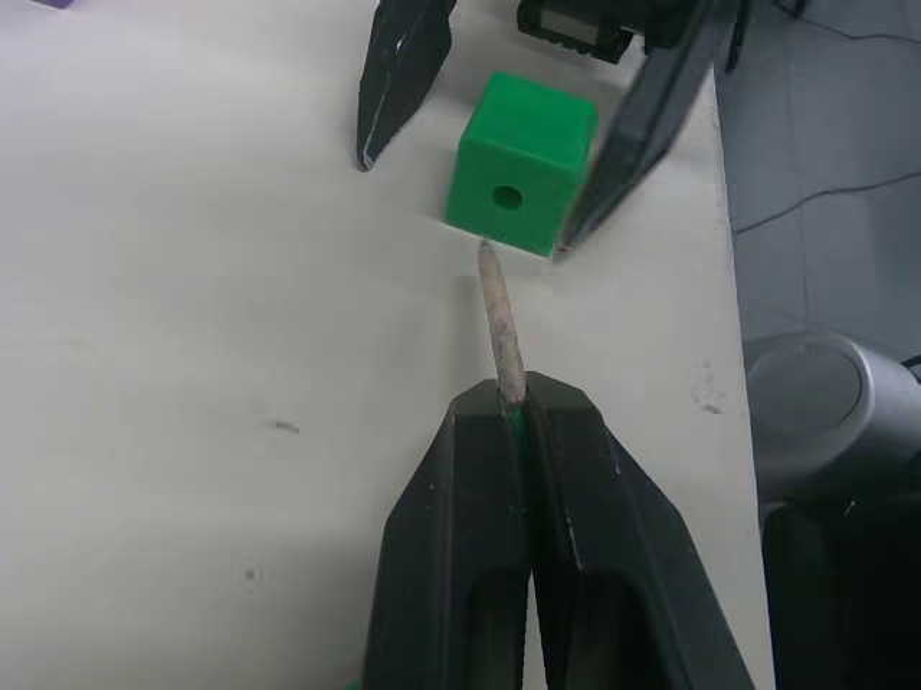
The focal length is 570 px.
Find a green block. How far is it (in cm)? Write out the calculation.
Location: (523, 151)
Edge pixels: (496, 238), (546, 87)
Apparent size = √((546 - 496)² + (238 - 87)²) = 159 px
Actual size ≈ 4.0 cm
Distance = focal length × actual size / apparent size = 570 × 4.0 / 159 = 14.3 cm
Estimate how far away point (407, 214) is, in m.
0.153
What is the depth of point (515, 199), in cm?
14.4
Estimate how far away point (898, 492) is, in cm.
28.8
